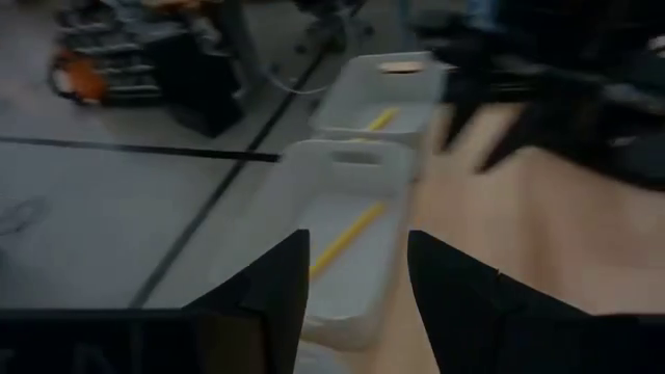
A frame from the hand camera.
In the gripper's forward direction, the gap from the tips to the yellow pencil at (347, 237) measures 23 cm.
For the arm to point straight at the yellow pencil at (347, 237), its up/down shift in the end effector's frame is 12 cm down.
